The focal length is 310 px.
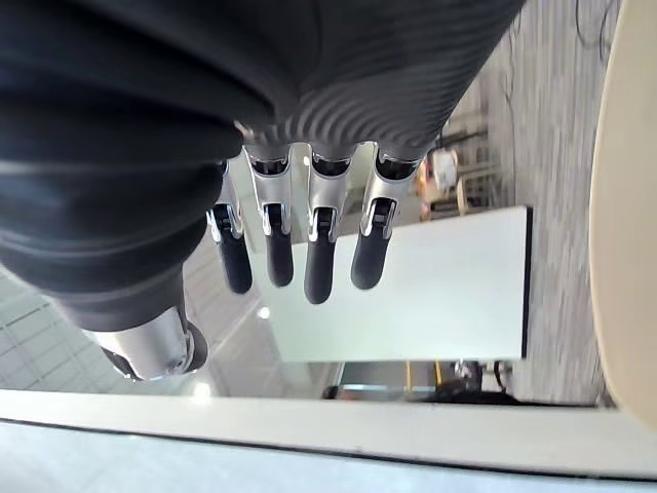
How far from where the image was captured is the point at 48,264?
0.206 ft

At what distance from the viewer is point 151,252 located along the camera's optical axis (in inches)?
2.55

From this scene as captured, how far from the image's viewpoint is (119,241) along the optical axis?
56mm

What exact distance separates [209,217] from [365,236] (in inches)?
2.91

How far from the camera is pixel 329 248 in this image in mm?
161

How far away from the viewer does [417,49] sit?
6.5cm

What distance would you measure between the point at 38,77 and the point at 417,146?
0.10 m

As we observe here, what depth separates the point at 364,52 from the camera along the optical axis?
65 millimetres

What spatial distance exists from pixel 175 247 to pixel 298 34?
51 mm

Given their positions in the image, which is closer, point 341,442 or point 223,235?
point 223,235

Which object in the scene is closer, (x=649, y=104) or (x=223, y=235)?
(x=223, y=235)

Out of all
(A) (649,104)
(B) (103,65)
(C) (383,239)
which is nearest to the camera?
(B) (103,65)

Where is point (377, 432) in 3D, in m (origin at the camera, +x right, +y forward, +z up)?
(0.092, 0.500, -0.281)

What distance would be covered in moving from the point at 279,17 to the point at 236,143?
1.00 inches

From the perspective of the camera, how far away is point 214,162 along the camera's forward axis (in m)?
0.07

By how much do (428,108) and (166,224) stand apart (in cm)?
7.3

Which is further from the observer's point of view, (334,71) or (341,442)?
(341,442)

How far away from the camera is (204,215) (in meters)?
0.08

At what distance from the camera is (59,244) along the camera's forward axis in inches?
2.28

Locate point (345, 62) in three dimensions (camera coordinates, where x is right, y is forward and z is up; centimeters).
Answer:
(0.5, 6.7, 4.2)

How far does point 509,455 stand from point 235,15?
0.53 meters

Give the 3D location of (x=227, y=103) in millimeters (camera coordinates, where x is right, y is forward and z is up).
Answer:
(-18, 59, 30)

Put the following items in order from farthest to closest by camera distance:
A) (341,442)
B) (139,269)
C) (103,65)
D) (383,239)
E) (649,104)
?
(341,442) → (649,104) → (383,239) → (139,269) → (103,65)
